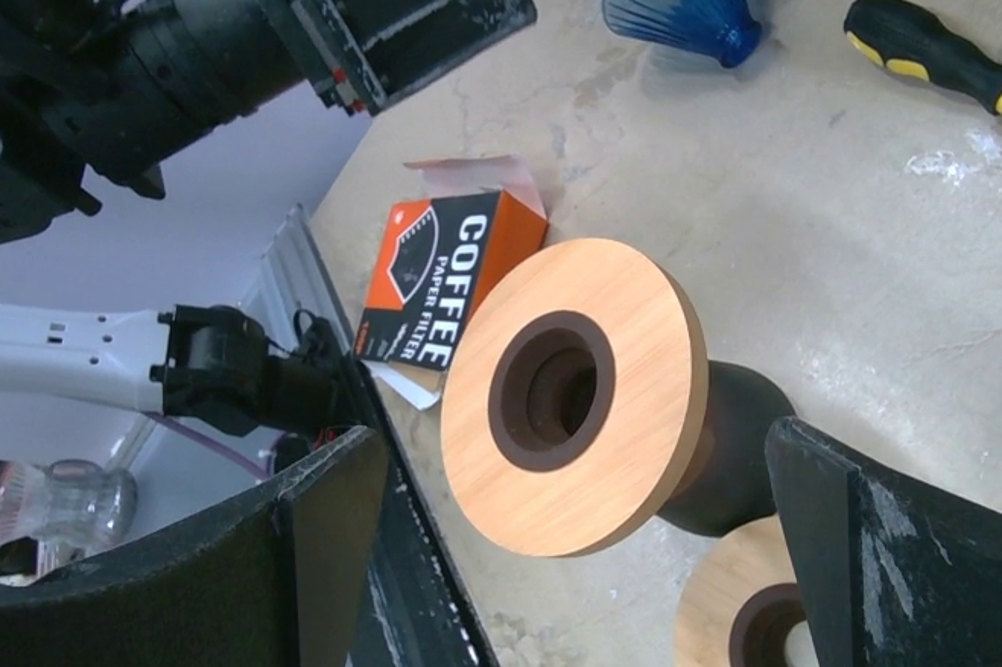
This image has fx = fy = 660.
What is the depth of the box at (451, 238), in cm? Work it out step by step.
Physical size ≈ 18.3 cm
Opposite edges: (368, 365), (507, 156)
Size in the image = √((507 − 368)² + (365 − 156)²) = 251 px
Depth = focal length × physical size / size in the image = 660 × 18.3 / 251 = 48.1 cm
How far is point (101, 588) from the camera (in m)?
0.068
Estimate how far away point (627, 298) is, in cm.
23.3
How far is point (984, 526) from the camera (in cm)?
8.5
